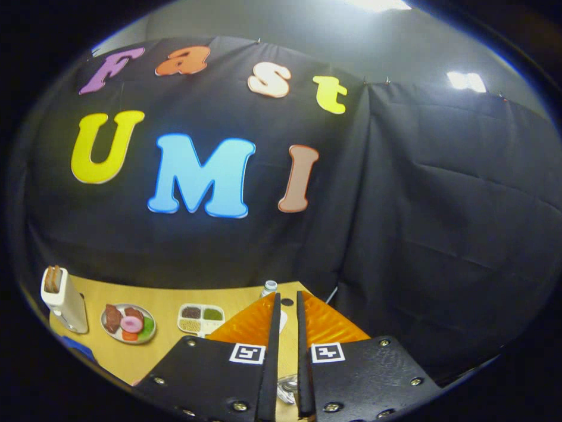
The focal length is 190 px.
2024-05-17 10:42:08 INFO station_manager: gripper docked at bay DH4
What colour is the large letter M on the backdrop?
The letter M is light blue.
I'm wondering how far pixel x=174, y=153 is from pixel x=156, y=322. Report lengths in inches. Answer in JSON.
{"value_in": 25.3}
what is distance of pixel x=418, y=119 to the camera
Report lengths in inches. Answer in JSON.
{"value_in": 24.2}
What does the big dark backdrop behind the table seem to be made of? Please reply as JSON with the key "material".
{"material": "fabric"}
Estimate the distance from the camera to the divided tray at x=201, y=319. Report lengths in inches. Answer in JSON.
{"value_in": 20.3}
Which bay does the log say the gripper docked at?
Bay DH4
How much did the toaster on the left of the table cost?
Can't tell from the photo.
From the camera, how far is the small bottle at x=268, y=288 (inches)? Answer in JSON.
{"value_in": 22.0}
